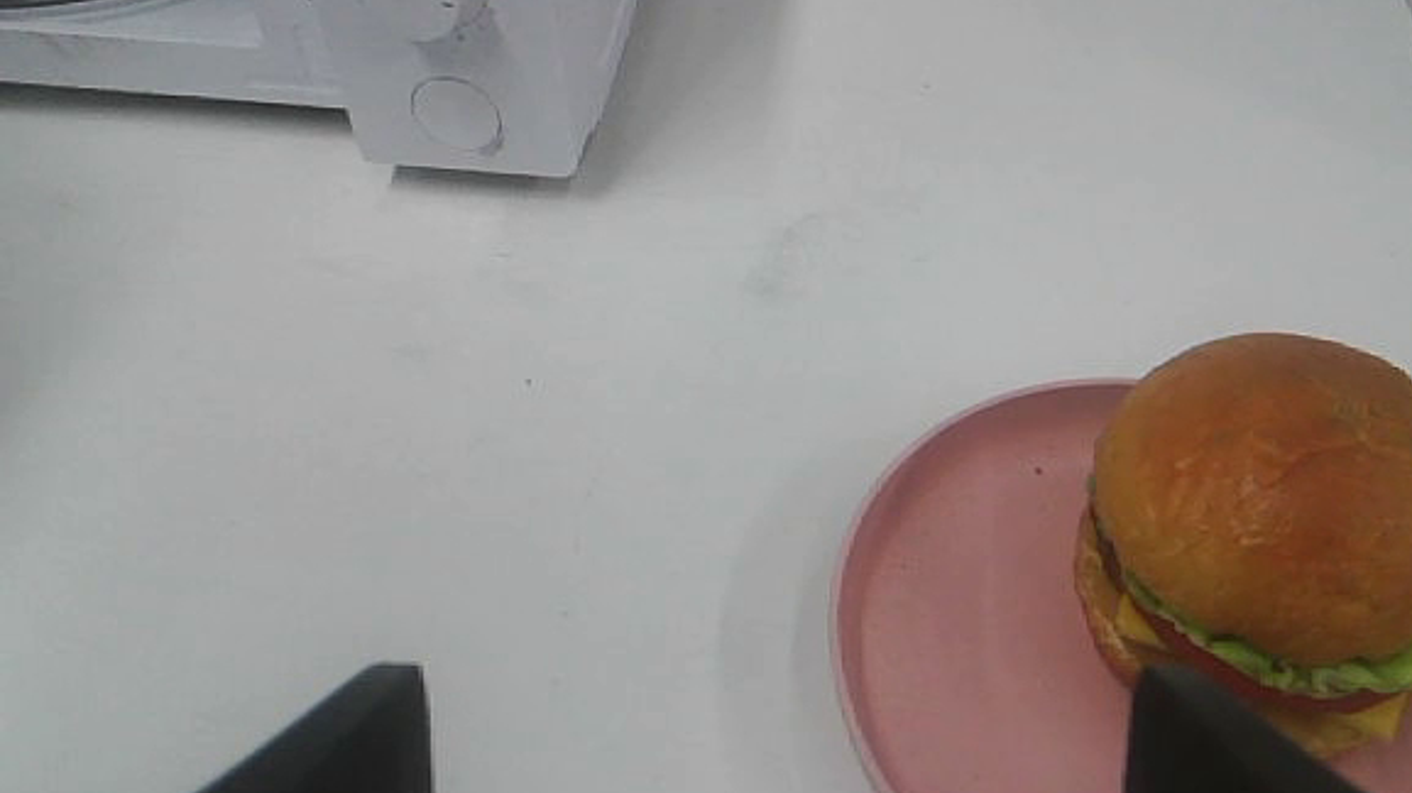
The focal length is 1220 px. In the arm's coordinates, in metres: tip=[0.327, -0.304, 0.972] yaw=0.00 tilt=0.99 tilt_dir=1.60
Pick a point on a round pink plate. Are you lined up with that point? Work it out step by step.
Round pink plate: pixel (967, 674)
Going straight down, the gripper lands: below the picture
Error right in the picture ≈ 0.052 m
Error up in the picture ≈ 0.113 m
Picture right, in the arm's axes = (cos(yaw), sin(yaw)) = (cos(0.00), sin(0.00)) = (1.000, 0.000)
Picture up, in the arm's axes = (-sin(yaw), cos(yaw)) = (0.000, 1.000)
Move = error right × picture right + error up × picture up = 0.052 × (1.000, 0.000) + 0.113 × (0.000, 1.000) = (0.052, 0.113) m
New position = tip + move = (0.327, -0.304) + (0.052, 0.113) = (0.379, -0.191) m
Distance to move = √(0.052² + 0.113²) = 0.124 m
Lined up (within 0.02 m)? 0.124 ≥ 0.02, so no
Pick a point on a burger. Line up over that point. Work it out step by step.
Burger: pixel (1285, 515)
Going straight down, the gripper lands: below the picture
Error right in the picture ≈ 0.123 m
Error up in the picture ≈ 0.116 m
Picture right, in the arm's axes = (cos(yaw), sin(yaw)) = (cos(0.00), sin(0.00)) = (1.000, 0.000)
Picture up, in the arm's axes = (-sin(yaw), cos(yaw)) = (0.000, 1.000)
Move = error right × picture right + error up × picture up = 0.123 × (1.000, 0.000) + 0.116 × (0.000, 1.000) = (0.123, 0.116) m
New position = tip + move = (0.327, -0.304) + (0.123, 0.116) = (0.450, -0.188) m
Distance to move = √(0.123² + 0.116²) = 0.169 m
Lined up already (within 0.02 m)? 0.169 ≥ 0.02, so no
